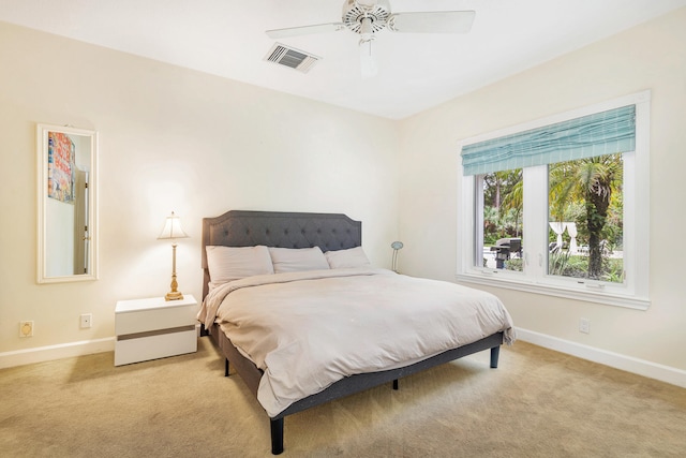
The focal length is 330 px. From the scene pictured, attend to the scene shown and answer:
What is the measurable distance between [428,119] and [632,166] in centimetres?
226

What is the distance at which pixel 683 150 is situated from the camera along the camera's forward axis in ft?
7.71

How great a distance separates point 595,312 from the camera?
2.78 m

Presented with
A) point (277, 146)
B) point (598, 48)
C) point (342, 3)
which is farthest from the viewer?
point (277, 146)

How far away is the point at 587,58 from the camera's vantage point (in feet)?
9.27

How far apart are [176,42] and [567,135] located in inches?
137

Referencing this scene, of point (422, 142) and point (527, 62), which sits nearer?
point (527, 62)

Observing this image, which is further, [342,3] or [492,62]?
[492,62]

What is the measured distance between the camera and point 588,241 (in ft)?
9.55

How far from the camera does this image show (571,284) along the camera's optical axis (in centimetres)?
298

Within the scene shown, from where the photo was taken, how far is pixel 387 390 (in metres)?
2.22

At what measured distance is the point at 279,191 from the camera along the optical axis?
12.5 feet

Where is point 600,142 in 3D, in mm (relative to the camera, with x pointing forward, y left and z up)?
(2730, -2117, 713)

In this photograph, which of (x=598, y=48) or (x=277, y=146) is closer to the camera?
(x=598, y=48)

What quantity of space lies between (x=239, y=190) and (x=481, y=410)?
291 centimetres

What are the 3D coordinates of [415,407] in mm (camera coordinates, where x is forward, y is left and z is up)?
(2031, -442, -1087)

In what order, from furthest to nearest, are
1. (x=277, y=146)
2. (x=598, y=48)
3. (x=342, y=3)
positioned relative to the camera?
(x=277, y=146) > (x=598, y=48) > (x=342, y=3)

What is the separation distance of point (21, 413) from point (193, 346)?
1.09 metres

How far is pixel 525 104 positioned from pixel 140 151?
3.69m

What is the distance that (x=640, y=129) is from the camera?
254 cm

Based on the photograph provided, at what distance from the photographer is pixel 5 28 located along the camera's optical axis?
2.56 metres

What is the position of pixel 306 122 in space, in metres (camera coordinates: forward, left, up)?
(3.99, 0.44, 1.27)

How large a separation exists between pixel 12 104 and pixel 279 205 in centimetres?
232
